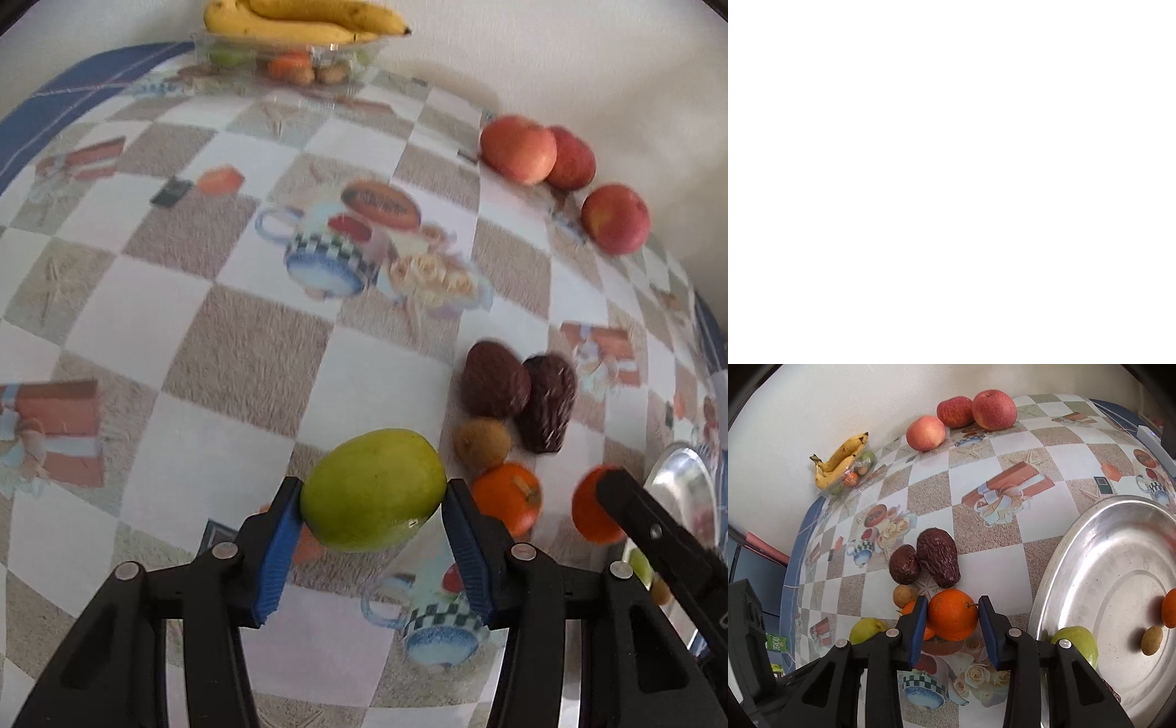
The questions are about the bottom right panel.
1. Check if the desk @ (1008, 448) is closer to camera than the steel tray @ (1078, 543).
Nope.
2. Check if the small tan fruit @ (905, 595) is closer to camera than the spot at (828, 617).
Yep.
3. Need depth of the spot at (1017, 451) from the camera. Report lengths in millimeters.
176 millimeters.
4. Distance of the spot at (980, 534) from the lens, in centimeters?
16.4 centimeters.
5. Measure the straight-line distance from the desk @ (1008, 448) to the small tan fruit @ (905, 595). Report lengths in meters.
0.216 meters.
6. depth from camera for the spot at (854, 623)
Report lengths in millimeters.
191 millimeters.
